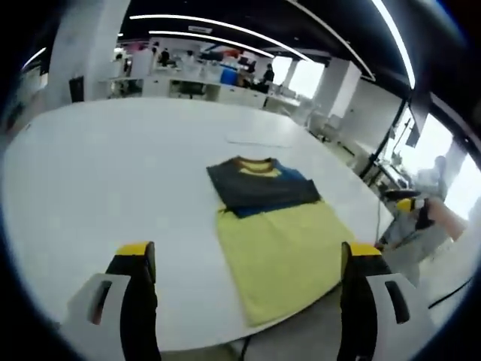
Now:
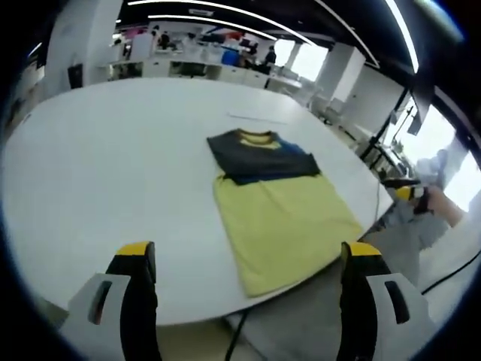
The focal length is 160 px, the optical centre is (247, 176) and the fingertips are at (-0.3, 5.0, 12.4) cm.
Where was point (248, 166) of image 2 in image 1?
[249, 197]
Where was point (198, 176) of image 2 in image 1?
[199, 208]
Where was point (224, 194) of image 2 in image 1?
[225, 228]
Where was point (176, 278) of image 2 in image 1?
[178, 302]
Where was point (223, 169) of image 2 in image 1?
[224, 202]
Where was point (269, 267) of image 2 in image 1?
[270, 296]
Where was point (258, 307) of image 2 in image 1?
[260, 337]
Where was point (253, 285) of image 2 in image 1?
[254, 314]
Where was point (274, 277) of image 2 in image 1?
[276, 305]
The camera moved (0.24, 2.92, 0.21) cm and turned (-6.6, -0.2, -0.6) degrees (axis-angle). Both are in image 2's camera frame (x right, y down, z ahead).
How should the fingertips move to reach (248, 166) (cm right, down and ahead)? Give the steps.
In image 1: (249, 197)
Lens distortion: small
Without the rotation = (249, 197) rotated by (6.6, 0.2, 0.6) degrees = (249, 178)
Disparity in y = 178 - 166 = 12 px
Pixels from centre = 178 - 176 = 2 px
Depth = (focal length · move down - pixels from centre · move ahead) / disparity = (160 · 2.92 - 2 · 0.21) / 12 = (467.2 - 0.42) / 12 = 466.78 / 12 = 38.9 cm
Right of the camera = (x - centre x) · depth / focal length = (248 - 247) · 38.9 / 160 = 0.2 cm
Down from the camera = (y - centre y) · depth / focal length = (166 - 176) · 38.9 / 160 = -2.4 cm
Offset = (right, down, depth) - fingertips = (0.2, -2.4, 38.9) - (-0.3, 5.0, 12.4) = (0.5, -7.4, 26.5) cm
Between the fingers? no
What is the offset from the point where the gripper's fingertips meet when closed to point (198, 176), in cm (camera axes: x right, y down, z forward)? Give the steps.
In image 1: (199, 208)
Lens distortion: too large to triangulate
Estimated depth ≈ 32.5 cm
Right of the camera ≈ -10.3 cm
Down from the camera ≈ -0.1 cm
Offset = (right, down, depth) - fingertips = (-10.3, -0.1, 32.5) - (-0.3, 5.0, 12.4) = (-10.0, -5.1, 20.1) cm
Between the fingers? no
